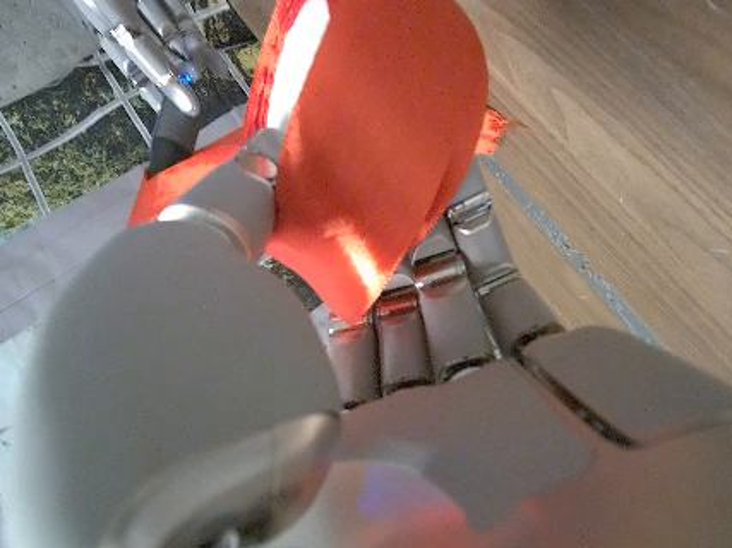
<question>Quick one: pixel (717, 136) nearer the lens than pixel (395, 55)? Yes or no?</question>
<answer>no</answer>
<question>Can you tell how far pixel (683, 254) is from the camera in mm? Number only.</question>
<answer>282</answer>
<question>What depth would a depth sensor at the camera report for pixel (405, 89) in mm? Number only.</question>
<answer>95</answer>
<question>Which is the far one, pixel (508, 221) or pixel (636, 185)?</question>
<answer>pixel (508, 221)</answer>
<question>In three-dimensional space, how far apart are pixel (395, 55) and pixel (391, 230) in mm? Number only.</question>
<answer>38</answer>
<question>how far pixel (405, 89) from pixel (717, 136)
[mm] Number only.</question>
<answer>235</answer>
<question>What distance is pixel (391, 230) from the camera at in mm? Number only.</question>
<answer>100</answer>
